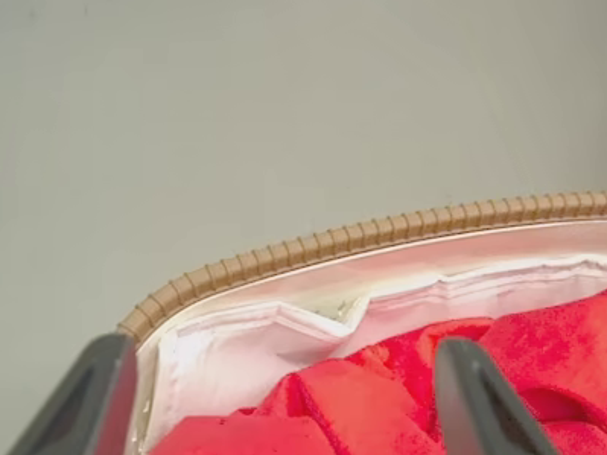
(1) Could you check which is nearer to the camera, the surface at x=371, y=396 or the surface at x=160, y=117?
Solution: surface at x=371, y=396
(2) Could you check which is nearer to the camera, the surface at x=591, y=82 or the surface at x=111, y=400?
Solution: surface at x=111, y=400
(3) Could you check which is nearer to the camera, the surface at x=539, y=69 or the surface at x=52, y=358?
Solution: surface at x=52, y=358
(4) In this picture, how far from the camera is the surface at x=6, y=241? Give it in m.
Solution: 0.452
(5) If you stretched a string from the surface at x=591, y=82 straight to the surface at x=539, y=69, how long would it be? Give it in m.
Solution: 0.040
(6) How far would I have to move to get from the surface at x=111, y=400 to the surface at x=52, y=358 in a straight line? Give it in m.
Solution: 0.354
